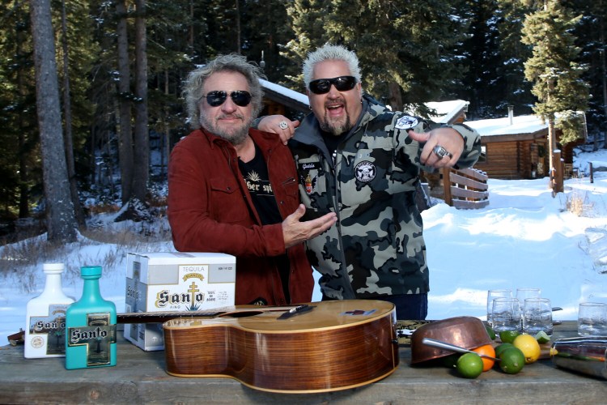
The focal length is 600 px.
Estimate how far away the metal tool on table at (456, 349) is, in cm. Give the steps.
Opposite edges: (422, 340), (498, 358)
Real size ≈ 24.8 cm
Apparent size = √((498 - 422)² + (358 - 340)²) = 78 px
Distance = focal length × real size / apparent size = 600 × 24.8 / 78 = 190.8 cm
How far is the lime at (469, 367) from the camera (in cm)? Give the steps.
Opposite edges: (455, 365), (483, 365)
Real size ≈ 8.4 cm
Apparent size = 483 - 455 = 28 px
Distance = focal length × real size / apparent size = 600 × 8.4 / 28 = 180.0 cm
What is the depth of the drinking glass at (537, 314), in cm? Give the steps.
Opposite edges: (534, 297), (534, 335)
Real size ≈ 15.5 cm
Apparent size = 335 - 297 = 38 px
Distance = focal length × real size / apparent size = 600 × 15.5 / 38 = 244.7 cm
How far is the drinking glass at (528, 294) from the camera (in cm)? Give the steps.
Opposite edges: (515, 296), (541, 296)
Real size ≈ 10.9 cm
Apparent size = 541 - 515 = 26 px
Distance = focal length × real size / apparent size = 600 × 10.9 / 26 = 251.5 cm
